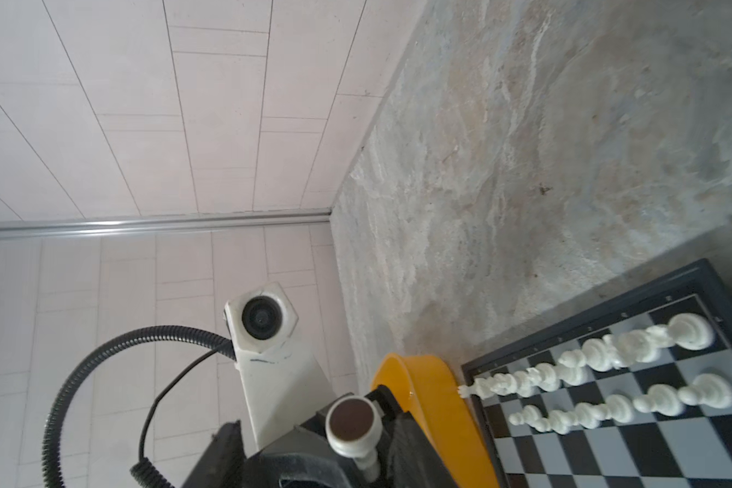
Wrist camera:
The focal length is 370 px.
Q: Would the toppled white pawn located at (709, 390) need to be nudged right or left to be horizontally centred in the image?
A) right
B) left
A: B
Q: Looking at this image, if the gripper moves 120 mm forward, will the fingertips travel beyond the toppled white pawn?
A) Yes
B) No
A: A
